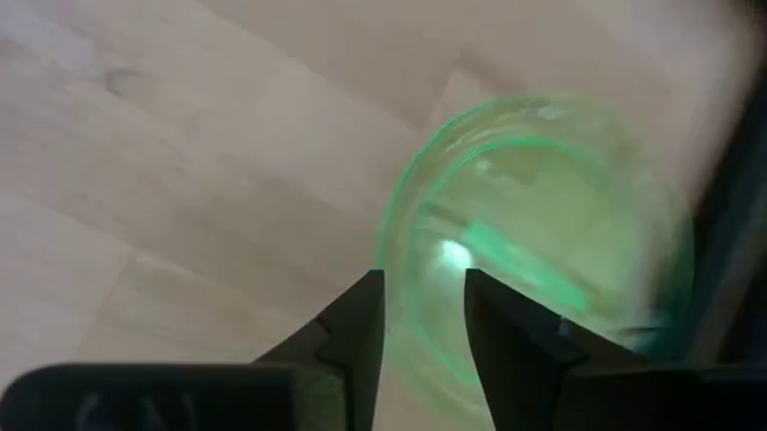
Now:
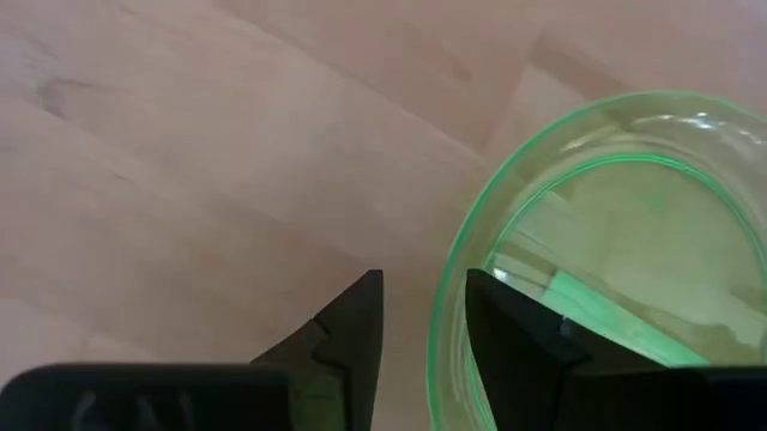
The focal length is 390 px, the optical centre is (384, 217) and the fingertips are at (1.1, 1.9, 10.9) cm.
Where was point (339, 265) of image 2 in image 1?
[319, 210]
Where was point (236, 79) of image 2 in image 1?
[245, 75]
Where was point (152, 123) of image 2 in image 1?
[185, 104]
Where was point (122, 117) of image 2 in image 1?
[163, 99]
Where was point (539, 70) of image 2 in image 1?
[461, 73]
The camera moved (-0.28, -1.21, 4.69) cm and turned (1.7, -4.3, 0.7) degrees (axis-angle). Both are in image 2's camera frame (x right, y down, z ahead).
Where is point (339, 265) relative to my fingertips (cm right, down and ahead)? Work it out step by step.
Match in image 1: (319, 210)
Lens distortion: small
Without the rotation = (319, 210) rotated by (-1.7, 4.3, -0.7) degrees = (349, 222)
Disparity in y = 222 - 265 = -43 px
Pixels from centre = 222 - 217 = 5 px
Depth = (focal length * move down - pixels from centre * move ahead) / disparity = (390 * (-1.21) - 5 * 4.69) / (-43) = (-471.9 - 23.45) / (-43) = -495.35 / (-43) = 11.5 cm
Right of the camera = (x - centre x) * depth / focal length = (339 - 384) * 11.5 / 390 = -1.3 cm
Down from the camera = (y - centre y) * depth / focal length = (265 - 217) * 11.5 / 390 = 1.4 cm
From the fingertips = (right, down, depth) - fingertips = (-1.3, 1.4, 11.5) - (1.1, 1.9, 10.9) = (-2.4, -0.5, 0.6) cm
If I closed now, would that point be between the fingertips? maybe
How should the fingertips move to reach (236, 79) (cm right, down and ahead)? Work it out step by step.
Match in image 1: (245, 75)
Lens distortion: small
Without the rotation = (245, 75) rotated by (-1.7, 4.3, -0.7) degrees = (277, 93)
Disparity in x = 277 - 236 = 41 px
Pixels from centre = 277 - 384 = -107 px
Depth = (focal length * move right - pixels from centre * move ahead) / disparity = (390 * (-0.28) - (-107) * 4.69) / 41 = (-109.2 - (-501.83)) / 41 = 392.63 / 41 = 9.6 cm
Right of the camera = (x - centre x) * depth / focal length = (236 - 384) * 9.6 / 390 = -3.6 cm
Down from the camera = (y - centre y) * depth / focal length = (79 - 217) * 9.6 / 390 = -3.4 cm
From the fingertips = (right, down, depth) - fingertips = (-3.6, -3.4, 9.6) - (1.1, 1.9, 10.9) = (-4.7, -5.3, -1.3) cm
If I closed now, would that point be between the fingertips? no
